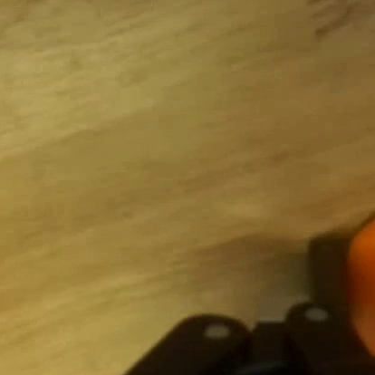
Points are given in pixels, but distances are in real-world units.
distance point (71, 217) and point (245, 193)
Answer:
Approximately 43 mm.
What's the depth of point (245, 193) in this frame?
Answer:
I'd estimate 161 mm.
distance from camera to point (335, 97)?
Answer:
Depth: 152 mm.
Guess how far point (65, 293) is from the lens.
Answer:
175 mm.
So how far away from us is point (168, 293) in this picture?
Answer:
Point (168, 293) sits about 172 mm away.
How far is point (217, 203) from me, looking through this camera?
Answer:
Roughly 163 mm.
